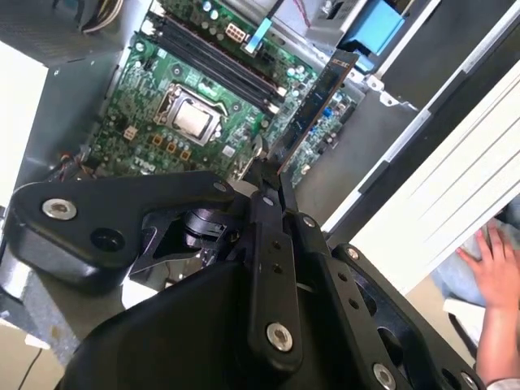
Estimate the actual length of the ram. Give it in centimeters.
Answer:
6.0 cm
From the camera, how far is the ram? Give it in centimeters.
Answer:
15.4 cm
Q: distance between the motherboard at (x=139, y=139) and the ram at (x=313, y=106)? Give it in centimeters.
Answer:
28.9 cm
